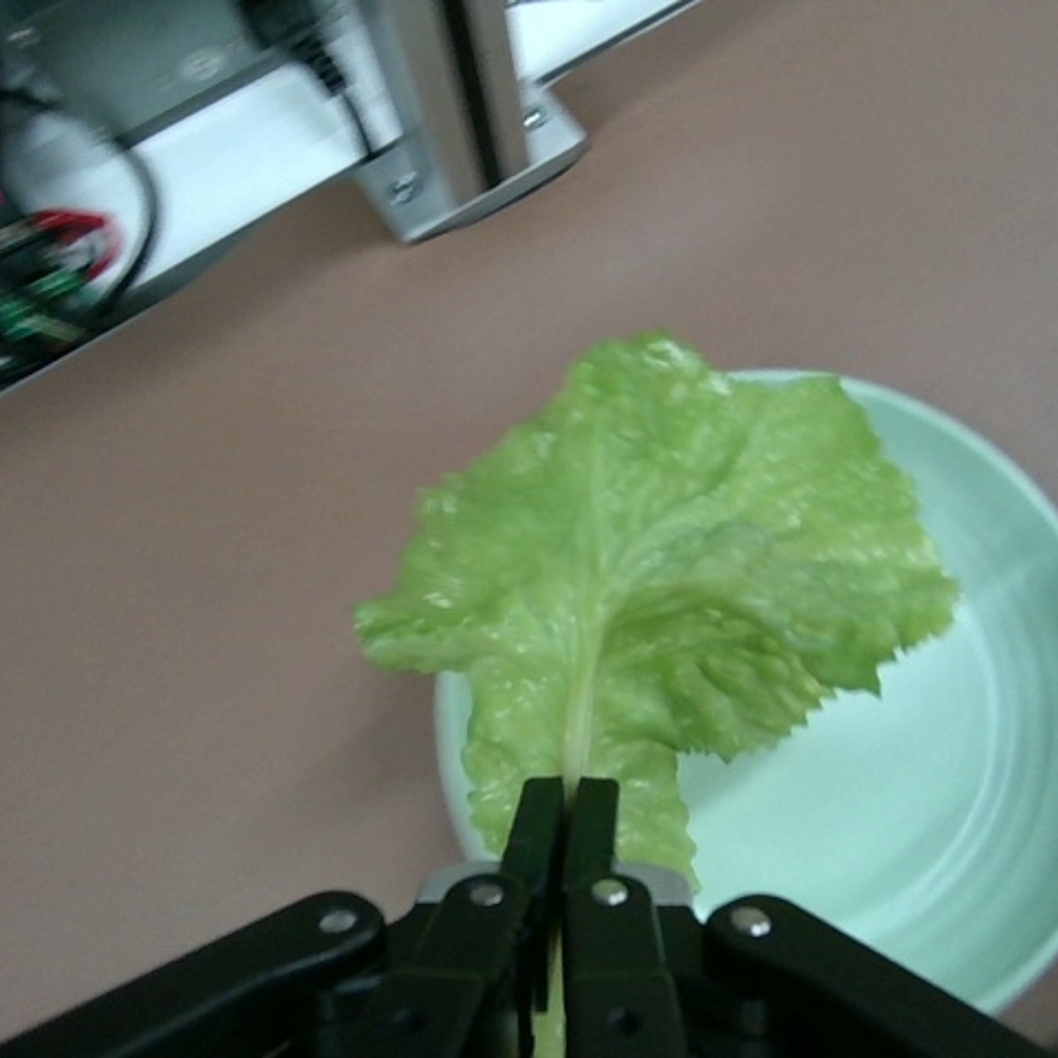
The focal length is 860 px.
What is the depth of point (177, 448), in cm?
30.2
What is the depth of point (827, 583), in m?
0.175
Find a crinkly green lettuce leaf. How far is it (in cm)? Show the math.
Position in the image: (691, 552)
Opposite edges: (465, 764), (864, 417)
Apparent size = sqrt((864 - 465)^2 + (764 - 417)^2) = 529 px
Real size: about 11.7 cm
Depth = focal length * real size / apparent size = 860 * 11.7 / 529 = 19.0 cm
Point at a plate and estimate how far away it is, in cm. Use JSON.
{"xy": [940, 816], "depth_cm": 25.4}
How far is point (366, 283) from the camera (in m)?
0.320
